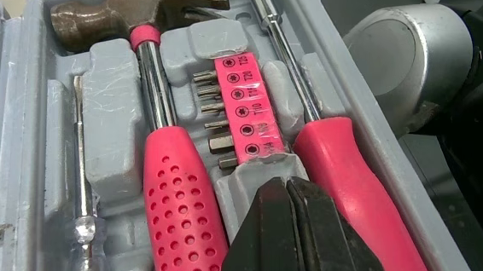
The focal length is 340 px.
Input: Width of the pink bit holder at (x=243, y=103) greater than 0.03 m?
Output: no
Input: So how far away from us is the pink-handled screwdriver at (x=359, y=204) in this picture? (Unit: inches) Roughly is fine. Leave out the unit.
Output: 4
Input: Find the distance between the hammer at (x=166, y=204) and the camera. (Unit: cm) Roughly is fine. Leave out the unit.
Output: 10
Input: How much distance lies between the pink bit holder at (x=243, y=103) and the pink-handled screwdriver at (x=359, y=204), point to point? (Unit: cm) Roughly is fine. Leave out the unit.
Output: 5
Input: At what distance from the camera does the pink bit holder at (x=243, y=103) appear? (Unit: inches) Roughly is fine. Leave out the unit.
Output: 4
